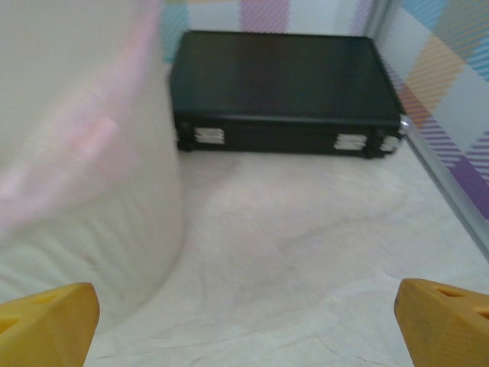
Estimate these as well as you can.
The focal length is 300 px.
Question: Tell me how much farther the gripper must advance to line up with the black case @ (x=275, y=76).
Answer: Ignoring sideways offset, the black case @ (x=275, y=76) is ahead of the fingertips along the gripper's axis by 0.341 meters.

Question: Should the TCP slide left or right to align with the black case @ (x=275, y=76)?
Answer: To grasp the black case @ (x=275, y=76), the jaws have to slide right.

